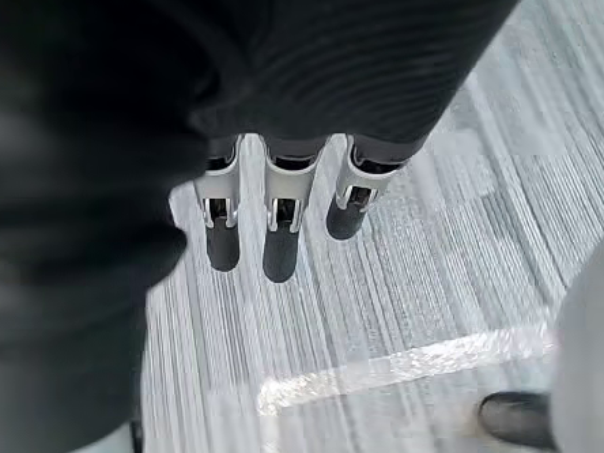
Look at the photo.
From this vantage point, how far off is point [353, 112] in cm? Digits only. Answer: 8.2
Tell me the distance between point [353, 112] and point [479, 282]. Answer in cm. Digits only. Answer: 53.1
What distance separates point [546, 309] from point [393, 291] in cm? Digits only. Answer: 17.5
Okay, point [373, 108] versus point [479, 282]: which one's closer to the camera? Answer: point [373, 108]
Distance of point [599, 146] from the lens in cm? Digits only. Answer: 58.0
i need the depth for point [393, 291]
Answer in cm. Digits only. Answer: 58.3
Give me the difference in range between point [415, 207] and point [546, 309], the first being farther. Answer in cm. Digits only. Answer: 9.6
